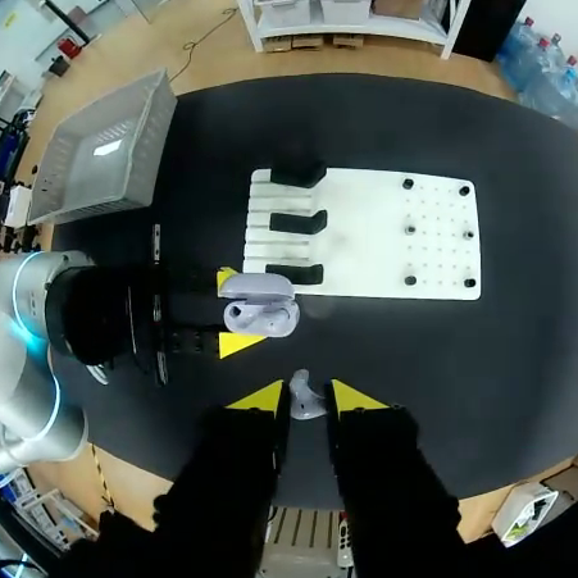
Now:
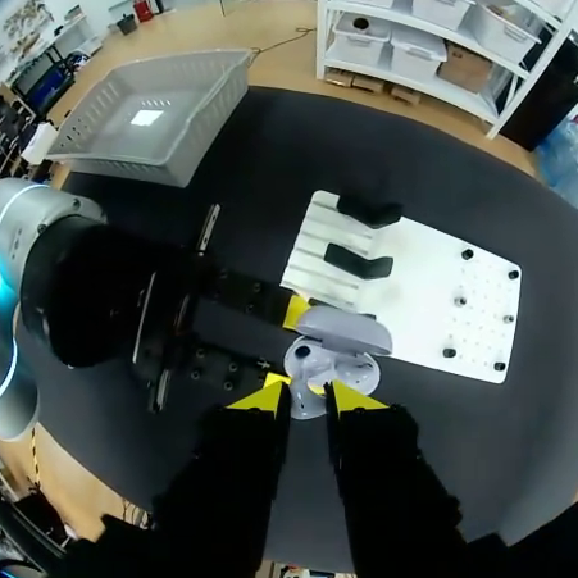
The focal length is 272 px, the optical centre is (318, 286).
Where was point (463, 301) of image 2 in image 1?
[412, 229]
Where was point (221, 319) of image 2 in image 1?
[207, 303]
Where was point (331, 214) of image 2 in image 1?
[269, 187]
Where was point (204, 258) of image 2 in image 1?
[160, 265]
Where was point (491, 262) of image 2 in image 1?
[436, 184]
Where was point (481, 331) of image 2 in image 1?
[441, 253]
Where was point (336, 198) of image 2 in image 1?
[268, 172]
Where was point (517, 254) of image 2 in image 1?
[467, 170]
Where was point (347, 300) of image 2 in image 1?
[303, 256]
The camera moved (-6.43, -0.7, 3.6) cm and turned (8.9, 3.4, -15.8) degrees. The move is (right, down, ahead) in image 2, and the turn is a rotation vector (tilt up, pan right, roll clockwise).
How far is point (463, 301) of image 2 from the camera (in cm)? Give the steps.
Match in image 1: (412, 229)
Lens distortion: too large to triangulate
Depth by eye ≈ 27.5 cm
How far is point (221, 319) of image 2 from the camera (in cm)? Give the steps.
Match in image 1: (207, 303)
Lens distortion: too large to triangulate
Depth by eye ≈ 27.9 cm
